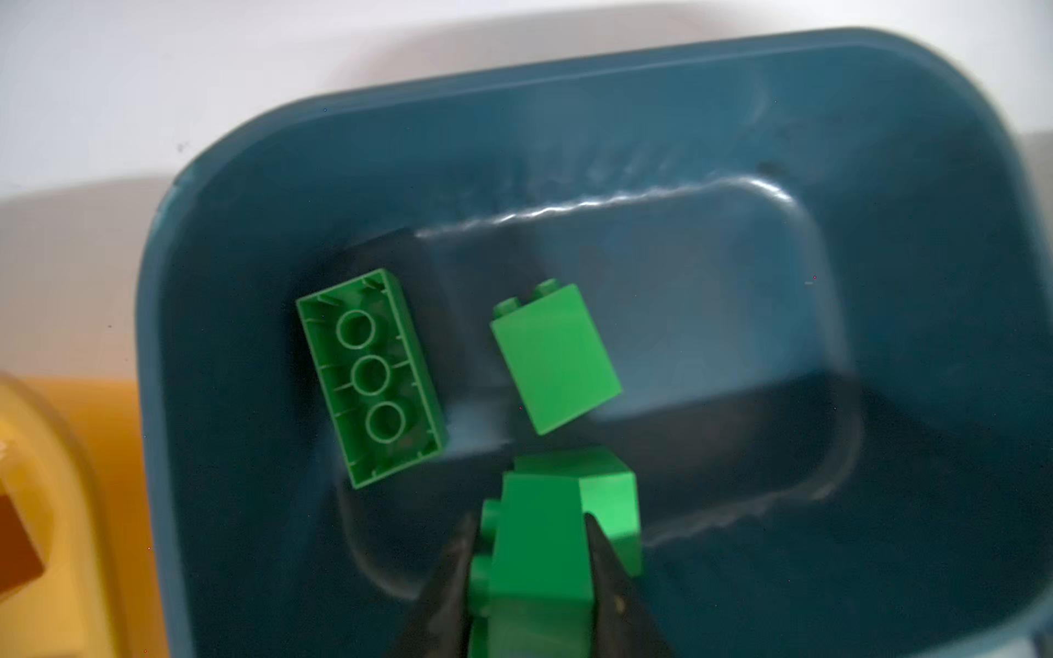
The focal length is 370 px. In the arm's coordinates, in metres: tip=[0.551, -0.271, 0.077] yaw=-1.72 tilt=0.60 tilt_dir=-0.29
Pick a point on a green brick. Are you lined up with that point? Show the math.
Green brick: at (601, 471)
Where the gripper would land if lowered straight down: (521, 535)
Offset right in the image ≈ 0.029 m
Offset up in the image ≈ 0.006 m
Image right, in the arm's axes = (cos(yaw), sin(yaw)) = (cos(-1.72), sin(-1.72)) = (-0.149, -0.989)
Image up, in the arm's axes = (-sin(yaw), cos(yaw)) = (0.989, -0.149)
Move = offset right · image right + offset up · image up = 0.029 · (-0.149, -0.989) + 0.006 · (0.989, -0.149) = (0.002, -0.030) m
Goal = tip + move = (0.551, -0.271) + (0.002, -0.030) = (0.553, -0.301) m
Distance to move = √(0.002² + (-0.030)²) = 0.030 m
Lined up (within 0.02 m)? 0.030 ≥ 0.02, so no
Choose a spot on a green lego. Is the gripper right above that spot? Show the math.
Green lego: at (363, 344)
Where the gripper would land if lowered straight down: (521, 535)
Offset right in the image ≈ -0.051 m
Offset up in the image ≈ 0.047 m
Image right, in the arm's axes = (cos(yaw), sin(yaw)) = (cos(-1.72), sin(-1.72)) = (-0.149, -0.989)
Image up, in the arm's axes = (-sin(yaw), cos(yaw)) = (0.989, -0.149)
Move = offset right · image right + offset up · image up = -0.051 · (-0.149, -0.989) + 0.047 · (0.989, -0.149) = (0.054, 0.043) m
Goal = tip + move = (0.551, -0.271) + (0.054, 0.043) = (0.605, -0.228) m
Distance to move = √(0.054² + 0.043²) = 0.069 m
Lined up (within 0.02 m)? 0.069 ≥ 0.02, so no
